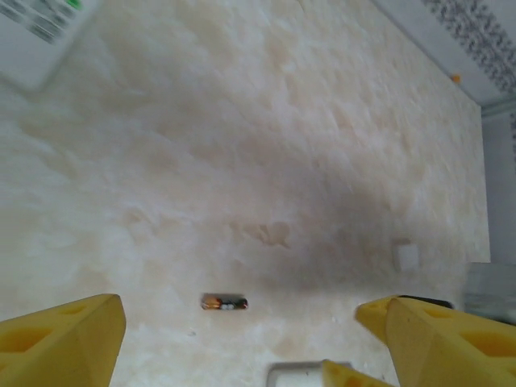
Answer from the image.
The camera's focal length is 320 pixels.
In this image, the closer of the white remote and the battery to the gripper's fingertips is the battery.
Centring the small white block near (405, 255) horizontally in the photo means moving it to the left.
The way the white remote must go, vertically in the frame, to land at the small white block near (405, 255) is down.
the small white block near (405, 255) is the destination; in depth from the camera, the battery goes farther
